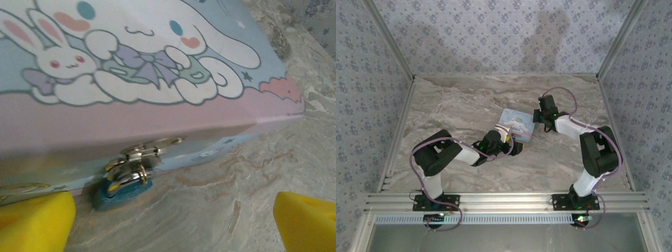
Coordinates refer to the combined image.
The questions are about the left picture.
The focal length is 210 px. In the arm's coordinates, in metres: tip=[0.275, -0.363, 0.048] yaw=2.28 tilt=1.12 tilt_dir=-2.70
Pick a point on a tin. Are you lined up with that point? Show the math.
Tin: at (158, 121)
Going straight down, the gripper lands at: (144, 214)
Error right in the picture: about -0.027 m, after correcting for the viewing angle (in raw pixels, the point is right of the landing spot)
Error up in the picture: about 0.010 m
Picture right, in the arm's axes = (cos(yaw), sin(yaw)) = (cos(2.28), sin(2.28)) = (-0.651, 0.759)
Picture up, in the arm's axes = (-sin(yaw), cos(yaw)) = (-0.759, -0.651)
Move = error right * picture right + error up * picture up = -0.027 * (-0.651, 0.759) + 0.010 * (-0.759, -0.651) = (0.010, -0.027) m
Target = tip + move = (0.275, -0.363) + (0.010, -0.027) = (0.285, -0.390) m
Distance to move = sqrt(0.010^2 + (-0.027)^2) = 0.029 m
Lined up (within 0.02 m)? 0.029 >= 0.02, so no
